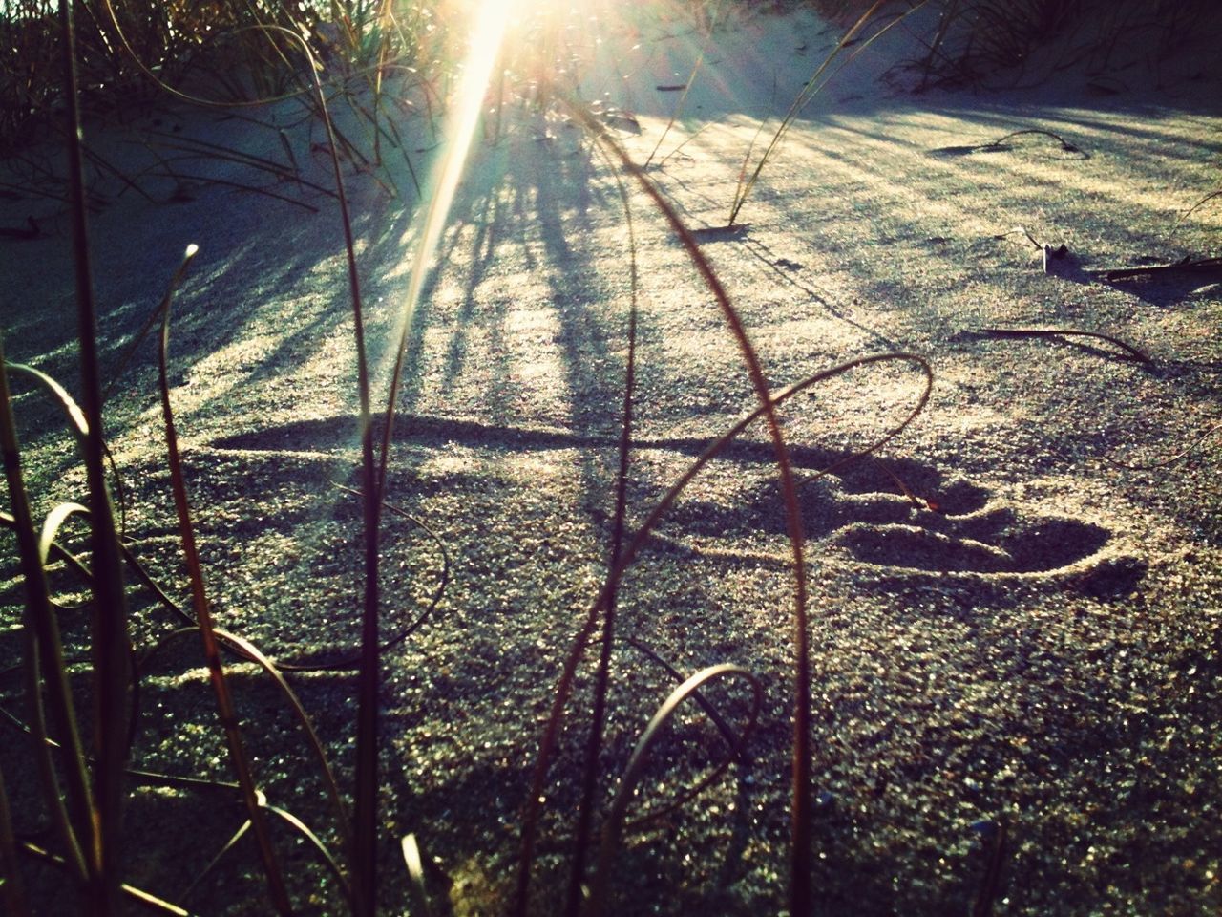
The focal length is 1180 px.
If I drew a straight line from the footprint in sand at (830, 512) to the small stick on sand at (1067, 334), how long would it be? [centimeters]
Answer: about 13.8 cm
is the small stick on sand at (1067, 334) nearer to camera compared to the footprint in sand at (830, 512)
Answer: no
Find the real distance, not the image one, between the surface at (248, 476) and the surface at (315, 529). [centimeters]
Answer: about 4.2 cm
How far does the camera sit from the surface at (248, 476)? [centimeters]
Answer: about 36.5 cm
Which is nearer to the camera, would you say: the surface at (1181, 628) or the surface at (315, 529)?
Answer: the surface at (1181, 628)
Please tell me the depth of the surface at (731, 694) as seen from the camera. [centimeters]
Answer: about 27.3 cm
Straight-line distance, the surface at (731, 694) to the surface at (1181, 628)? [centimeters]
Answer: about 11.1 cm
